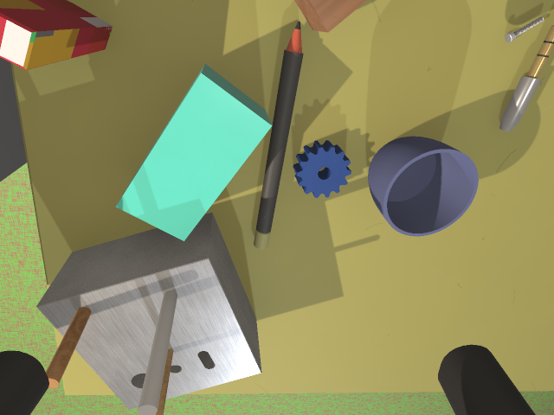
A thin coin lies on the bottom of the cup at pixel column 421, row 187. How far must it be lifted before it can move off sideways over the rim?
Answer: 3.6 cm
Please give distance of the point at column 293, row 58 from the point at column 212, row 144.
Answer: 6.6 cm
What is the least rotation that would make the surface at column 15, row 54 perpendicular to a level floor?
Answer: 90 degrees
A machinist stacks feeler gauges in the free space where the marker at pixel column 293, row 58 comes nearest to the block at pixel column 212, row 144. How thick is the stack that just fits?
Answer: 0.5 cm
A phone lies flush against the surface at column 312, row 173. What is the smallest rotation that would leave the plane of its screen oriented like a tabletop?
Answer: 0 degrees
